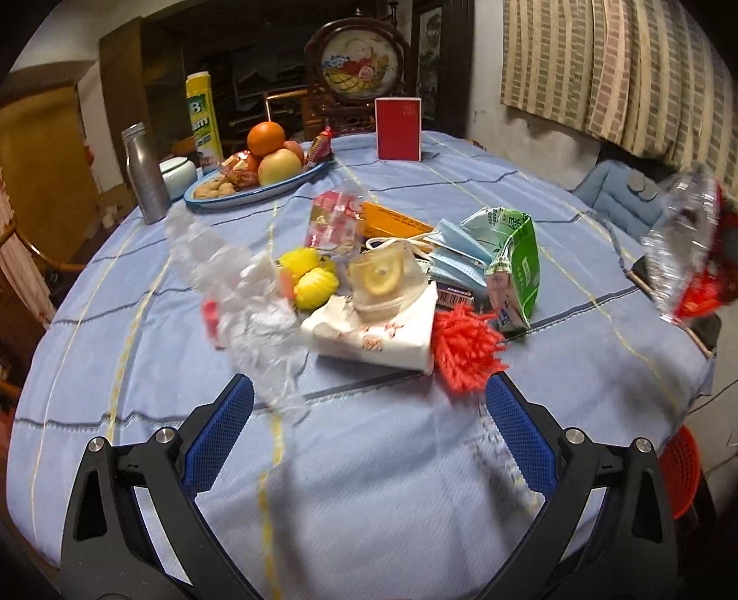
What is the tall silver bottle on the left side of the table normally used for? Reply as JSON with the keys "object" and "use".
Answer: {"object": "silver bottle", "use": "holding drinks"}
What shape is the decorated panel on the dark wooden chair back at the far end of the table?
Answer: Round
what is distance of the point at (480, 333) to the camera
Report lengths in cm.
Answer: about 17.0 cm
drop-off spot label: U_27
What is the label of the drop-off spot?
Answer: U_27
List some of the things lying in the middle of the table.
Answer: Crumpled clear plastic bag, tissue pack, face masks, red stringy bundle, green packet
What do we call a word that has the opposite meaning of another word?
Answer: A word with the opposite meaning is called an antonym.
